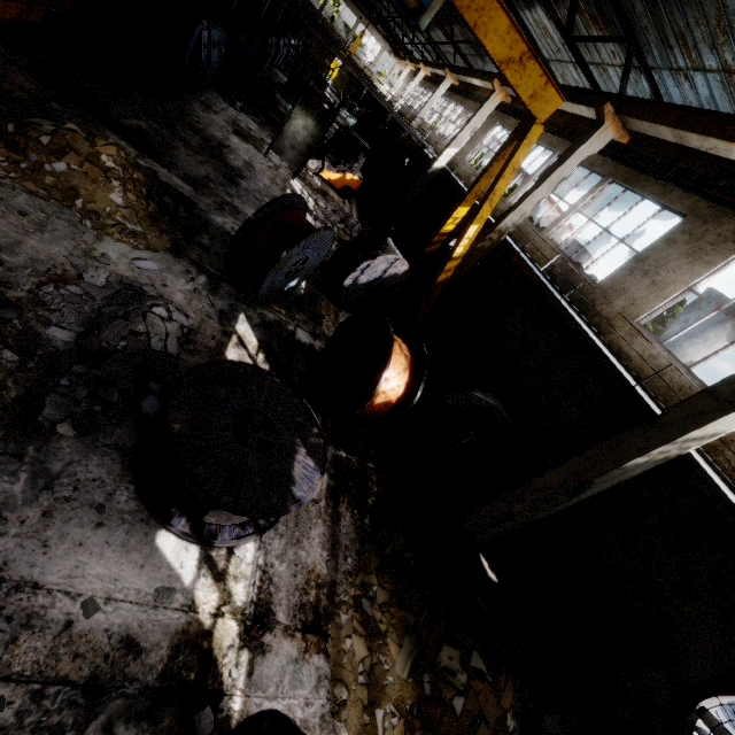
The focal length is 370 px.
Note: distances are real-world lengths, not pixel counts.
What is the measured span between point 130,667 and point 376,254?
8.21 metres

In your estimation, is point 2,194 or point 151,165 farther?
point 151,165

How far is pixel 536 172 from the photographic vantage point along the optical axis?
1633 centimetres

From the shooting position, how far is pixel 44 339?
169 inches

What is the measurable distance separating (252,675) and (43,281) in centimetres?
525

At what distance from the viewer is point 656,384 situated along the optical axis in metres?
8.55

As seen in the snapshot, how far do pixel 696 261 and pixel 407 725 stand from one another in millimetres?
11404

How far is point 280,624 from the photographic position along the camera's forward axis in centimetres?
411

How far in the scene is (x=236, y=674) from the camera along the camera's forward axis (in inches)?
140

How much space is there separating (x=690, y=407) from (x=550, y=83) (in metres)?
8.30

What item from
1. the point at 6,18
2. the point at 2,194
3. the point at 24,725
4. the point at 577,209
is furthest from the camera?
the point at 577,209

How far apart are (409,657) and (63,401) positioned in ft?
16.9

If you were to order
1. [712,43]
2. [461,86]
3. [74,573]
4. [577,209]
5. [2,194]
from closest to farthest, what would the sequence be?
[74,573], [2,194], [712,43], [577,209], [461,86]

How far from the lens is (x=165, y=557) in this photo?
3.77m

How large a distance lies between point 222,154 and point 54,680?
1226cm

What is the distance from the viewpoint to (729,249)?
869 centimetres

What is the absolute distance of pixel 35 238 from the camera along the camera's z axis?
503 cm

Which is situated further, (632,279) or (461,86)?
(461,86)

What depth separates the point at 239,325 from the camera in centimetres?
677

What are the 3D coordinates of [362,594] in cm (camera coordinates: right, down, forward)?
(-7, 310, 502)

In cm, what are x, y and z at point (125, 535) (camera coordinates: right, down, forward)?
(-240, 167, 365)

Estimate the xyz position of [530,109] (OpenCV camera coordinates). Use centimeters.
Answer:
(403, -639, 911)

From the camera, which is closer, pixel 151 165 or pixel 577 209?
pixel 151 165
